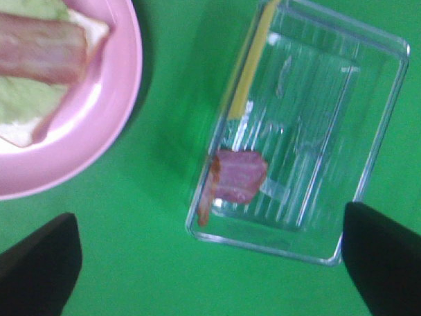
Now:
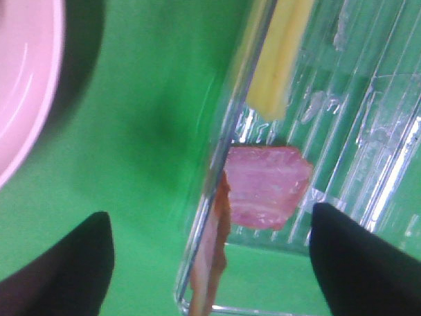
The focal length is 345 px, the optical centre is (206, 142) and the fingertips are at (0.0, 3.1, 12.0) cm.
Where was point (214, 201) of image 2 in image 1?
[211, 166]
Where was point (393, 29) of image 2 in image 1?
[309, 87]
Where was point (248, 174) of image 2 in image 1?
[229, 167]
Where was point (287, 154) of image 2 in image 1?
[252, 155]
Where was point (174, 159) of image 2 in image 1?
[184, 156]
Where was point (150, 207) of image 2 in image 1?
[168, 187]
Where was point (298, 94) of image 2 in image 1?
[258, 120]
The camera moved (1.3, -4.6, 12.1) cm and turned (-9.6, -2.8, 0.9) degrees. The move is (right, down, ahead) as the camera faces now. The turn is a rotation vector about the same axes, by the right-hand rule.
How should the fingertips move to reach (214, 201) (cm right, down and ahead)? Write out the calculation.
Match in image 1: (211, 166)
Lens distortion: small
With the camera's turn undone = (211, 166) rotated by (9.6, 2.8, -0.9) degrees = (228, 108)
Parallax in y = 108 - 201 = -93 px
Pixels from centre = 108 - 142 = -34 px
Depth = (focal length · move down - pixels from centre · move ahead) / parallax = (345 · (-4.6) - (-34) · 12.1) / (-93) = (-1587 - (-411.4)) / (-93) = -1175.6 / (-93) = 12.6 cm
Right of the camera = (x - centre x) · depth / focal length = (214 - 206) · 12.6 / 345 = 0.3 cm
Down from the camera = (y - centre y) · depth / focal length = (201 - 142) · 12.6 / 345 = 2.2 cm
From the fingertips = (right, down, depth) - fingertips = (0.3, 2.2, 12.6) - (0.0, 3.1, 12.0) = (0.3, -0.9, 0.6) cm
Would closing now pinch that exact spot? maybe
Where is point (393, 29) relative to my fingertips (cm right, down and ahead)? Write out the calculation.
Match in image 1: (309, 87)
Lens distortion: small
With the camera's turn undone = (309, 87) rotated by (9.6, 2.8, -0.9) degrees = (331, 22)
Parallax in x = 331 - 393 = -62 px
Pixels from centre = 331 - 206 = 125 px
Depth = (focal length · move right - pixels from centre · move ahead) / parallax = (345 · 1.3 - 125 · 12.1) / (-62) = (448.5 - 1512.5) / (-62) = -1064 / (-62) = 17.2 cm
Right of the camera = (x - centre x) · depth / focal length = (393 - 206) · 17.2 / 345 = 9.3 cm
Down from the camera = (y - centre y) · depth / focal length = (29 - 142) · 17.2 / 345 = -5.6 cm
From the fingertips = (right, down, depth) - fingertips = (9.3, -5.6, 17.2) - (0.0, 3.1, 12.0) = (9.3, -8.7, 5.2) cm
Would closing now pinch that exact spot? no
